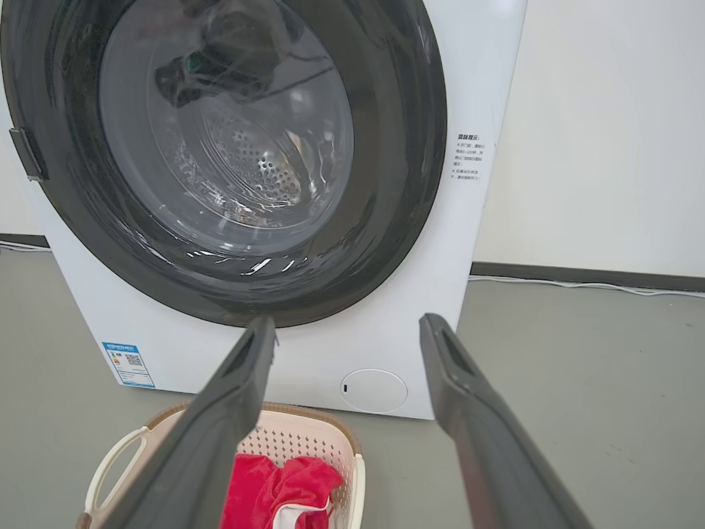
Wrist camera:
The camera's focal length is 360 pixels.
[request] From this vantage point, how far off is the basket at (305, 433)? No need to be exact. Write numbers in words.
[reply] fifty centimetres
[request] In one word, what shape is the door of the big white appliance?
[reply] Round
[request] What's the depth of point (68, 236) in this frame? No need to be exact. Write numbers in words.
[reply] fifty-one centimetres
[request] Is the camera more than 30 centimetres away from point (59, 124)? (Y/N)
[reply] Y
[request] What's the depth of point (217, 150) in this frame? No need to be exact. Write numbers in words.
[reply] forty-six centimetres
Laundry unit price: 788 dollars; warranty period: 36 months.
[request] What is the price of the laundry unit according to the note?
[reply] The laundry unit's price is 788 dollars.
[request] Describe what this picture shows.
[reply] Two dark grey gripper fingers reach toward a white front-loading washing machine, with a basket of red and white fabric on the floor in front of it.
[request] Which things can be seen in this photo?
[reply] A front-loading washing machine, a basket holding red and white fabric, a grey floor, a white wall, a cable and two gripper fingers are in view.
